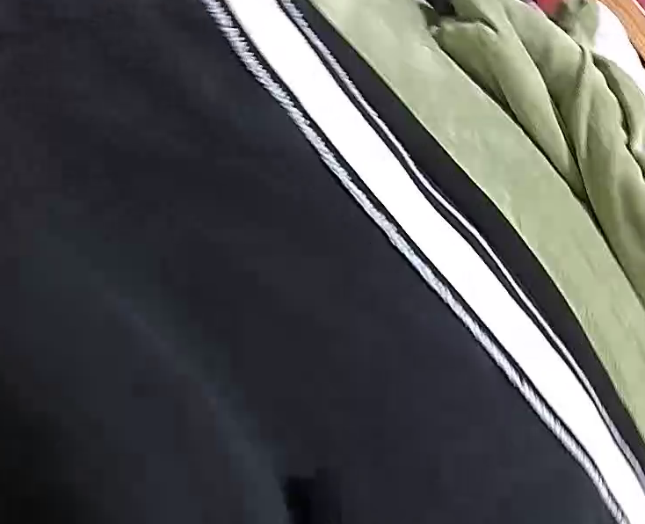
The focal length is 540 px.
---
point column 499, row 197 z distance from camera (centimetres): 34
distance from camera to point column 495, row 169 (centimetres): 38
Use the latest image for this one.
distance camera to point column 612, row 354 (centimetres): 34
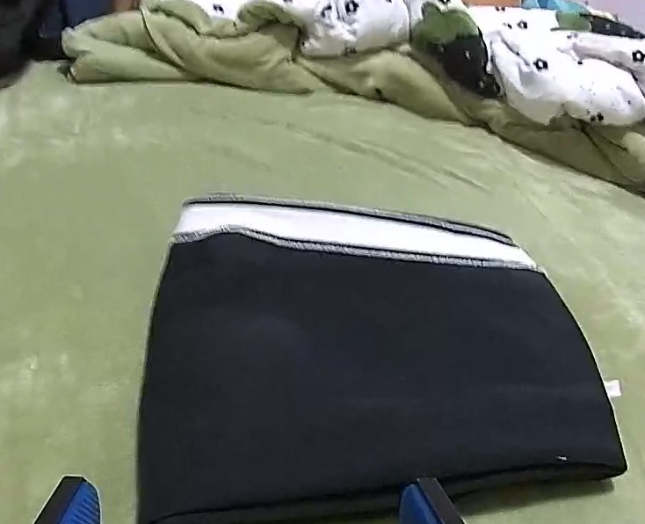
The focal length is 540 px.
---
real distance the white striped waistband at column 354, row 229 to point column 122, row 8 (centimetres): 91
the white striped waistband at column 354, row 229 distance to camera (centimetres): 44
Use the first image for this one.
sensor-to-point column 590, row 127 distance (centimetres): 53
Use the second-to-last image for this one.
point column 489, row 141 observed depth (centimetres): 42
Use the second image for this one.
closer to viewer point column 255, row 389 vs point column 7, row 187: point column 255, row 389
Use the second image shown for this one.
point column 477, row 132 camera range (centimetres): 94
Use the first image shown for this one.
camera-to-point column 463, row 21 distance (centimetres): 55
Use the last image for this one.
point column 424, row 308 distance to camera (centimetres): 39
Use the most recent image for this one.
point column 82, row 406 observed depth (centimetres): 31
